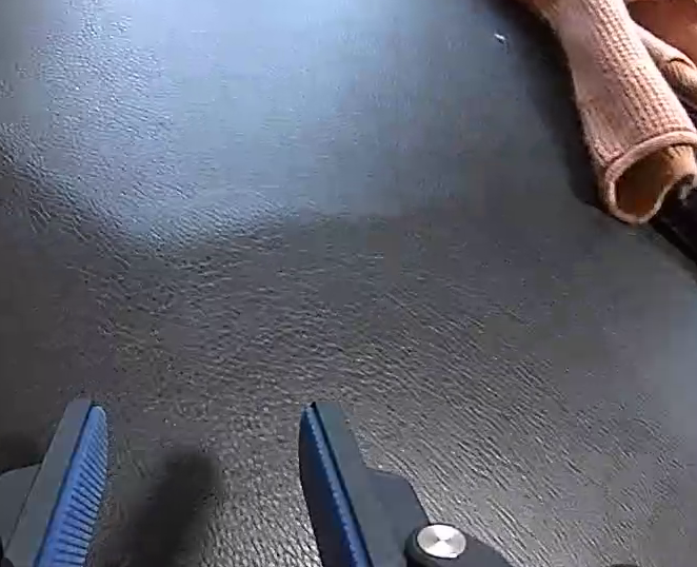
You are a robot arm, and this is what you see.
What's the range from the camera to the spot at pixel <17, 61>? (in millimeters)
182
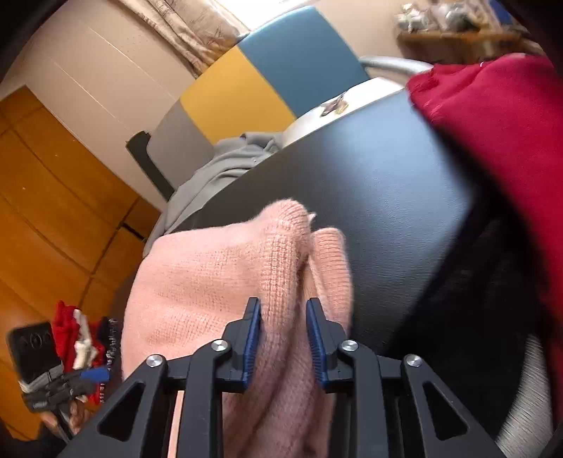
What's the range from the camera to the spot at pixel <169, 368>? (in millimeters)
66
